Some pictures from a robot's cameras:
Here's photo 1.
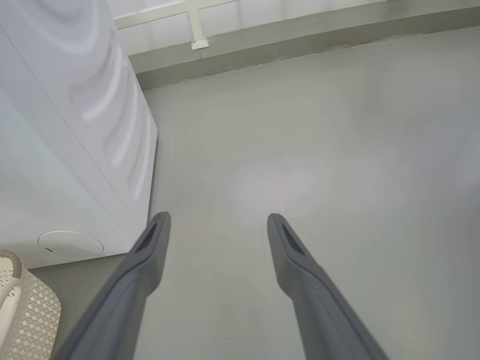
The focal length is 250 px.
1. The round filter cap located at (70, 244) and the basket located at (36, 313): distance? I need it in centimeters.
Roughly 9.3cm.
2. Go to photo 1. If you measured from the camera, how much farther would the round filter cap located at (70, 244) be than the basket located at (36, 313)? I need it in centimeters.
Around 5.2cm deeper.
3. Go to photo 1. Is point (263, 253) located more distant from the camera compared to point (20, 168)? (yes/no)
yes
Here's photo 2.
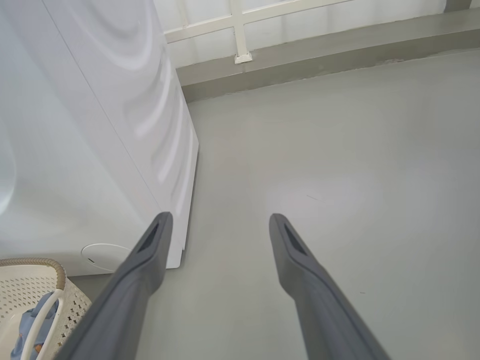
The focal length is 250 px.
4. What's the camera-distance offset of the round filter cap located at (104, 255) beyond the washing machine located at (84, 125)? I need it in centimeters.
14.0cm farther.
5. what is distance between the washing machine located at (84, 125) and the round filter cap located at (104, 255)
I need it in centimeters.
They're about 21.8cm apart.
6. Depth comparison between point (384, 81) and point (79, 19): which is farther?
I'd go with point (384, 81).
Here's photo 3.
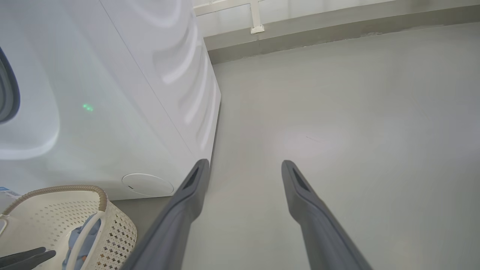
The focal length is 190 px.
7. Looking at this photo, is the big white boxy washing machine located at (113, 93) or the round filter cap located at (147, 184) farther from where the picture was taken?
The round filter cap, I'd say.
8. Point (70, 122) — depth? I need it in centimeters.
Point (70, 122) sits about 21.5cm away.
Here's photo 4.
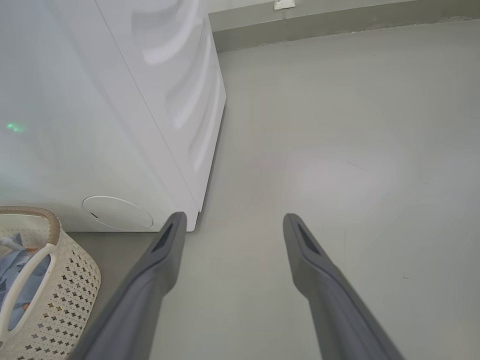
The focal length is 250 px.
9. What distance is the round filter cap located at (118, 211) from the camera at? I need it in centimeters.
Somewhere near 30.0cm.
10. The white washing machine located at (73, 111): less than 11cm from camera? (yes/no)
no
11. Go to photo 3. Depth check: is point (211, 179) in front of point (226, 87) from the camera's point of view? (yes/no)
yes
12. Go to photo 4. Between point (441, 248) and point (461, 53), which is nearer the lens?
That's point (441, 248).
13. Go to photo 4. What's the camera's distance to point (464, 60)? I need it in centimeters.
It's about 45.8cm away.
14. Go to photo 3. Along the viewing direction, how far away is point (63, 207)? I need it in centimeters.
It's about 32.8cm away.
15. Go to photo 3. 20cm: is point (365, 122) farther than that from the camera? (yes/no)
yes
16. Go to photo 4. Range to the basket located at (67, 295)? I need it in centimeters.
About 25.6cm.
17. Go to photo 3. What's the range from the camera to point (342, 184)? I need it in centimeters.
Its depth is about 32.0cm.
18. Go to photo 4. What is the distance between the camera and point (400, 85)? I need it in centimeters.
Around 44.8cm.
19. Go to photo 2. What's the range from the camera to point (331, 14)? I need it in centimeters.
I'd estimate 72.4cm.
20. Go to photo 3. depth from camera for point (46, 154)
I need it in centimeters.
25.9cm.
